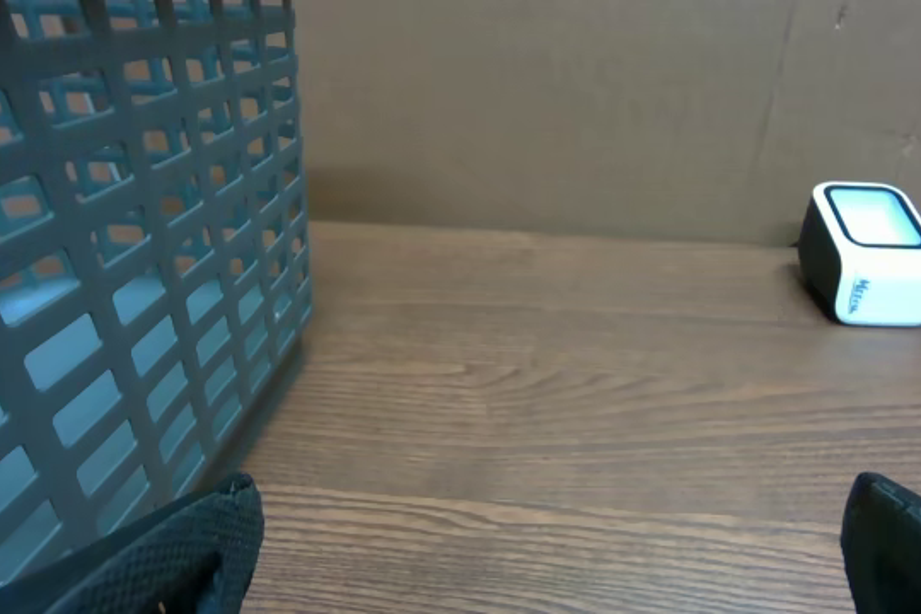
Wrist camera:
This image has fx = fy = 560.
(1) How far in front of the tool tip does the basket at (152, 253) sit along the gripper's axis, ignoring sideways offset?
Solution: 0.120 m.
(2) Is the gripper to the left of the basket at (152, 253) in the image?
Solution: Nope.
